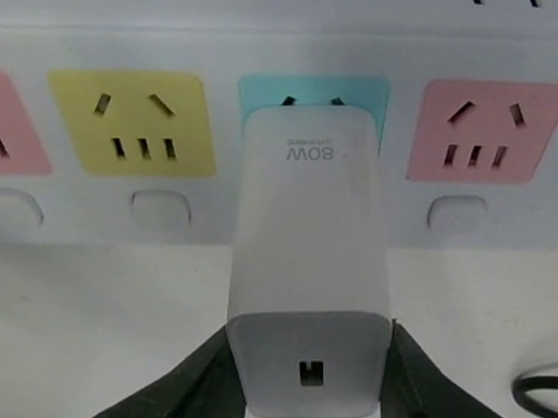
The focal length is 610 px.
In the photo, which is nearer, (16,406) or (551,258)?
(551,258)

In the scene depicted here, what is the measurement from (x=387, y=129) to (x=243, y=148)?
3.5 centimetres

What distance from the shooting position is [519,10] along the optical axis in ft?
0.43

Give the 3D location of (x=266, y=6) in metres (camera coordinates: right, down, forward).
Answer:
(-0.002, -0.042, 0.131)

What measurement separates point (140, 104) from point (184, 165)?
2.1 cm

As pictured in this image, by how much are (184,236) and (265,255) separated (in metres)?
0.07

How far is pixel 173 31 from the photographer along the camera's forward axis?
0.431 ft

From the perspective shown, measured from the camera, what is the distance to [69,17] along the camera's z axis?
5.18 inches

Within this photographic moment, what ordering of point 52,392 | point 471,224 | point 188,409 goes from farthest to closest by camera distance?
point 52,392
point 471,224
point 188,409

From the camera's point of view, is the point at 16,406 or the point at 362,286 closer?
the point at 362,286

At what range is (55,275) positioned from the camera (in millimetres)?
256

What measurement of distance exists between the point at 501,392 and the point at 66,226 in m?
0.27

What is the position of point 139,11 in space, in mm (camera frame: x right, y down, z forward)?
(-28, -40, 132)

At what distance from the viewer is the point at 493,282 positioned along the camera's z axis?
250mm

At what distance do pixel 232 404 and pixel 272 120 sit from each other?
63 mm

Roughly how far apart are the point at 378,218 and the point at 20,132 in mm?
89

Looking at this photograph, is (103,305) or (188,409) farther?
(103,305)

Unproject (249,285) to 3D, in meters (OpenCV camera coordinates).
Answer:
(-0.005, 0.015, 0.117)

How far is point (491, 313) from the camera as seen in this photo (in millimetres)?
270

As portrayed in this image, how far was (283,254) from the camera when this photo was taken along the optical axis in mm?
120

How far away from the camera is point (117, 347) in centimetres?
30.4

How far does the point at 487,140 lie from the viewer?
0.15m

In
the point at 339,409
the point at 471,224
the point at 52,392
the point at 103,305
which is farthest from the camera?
the point at 52,392
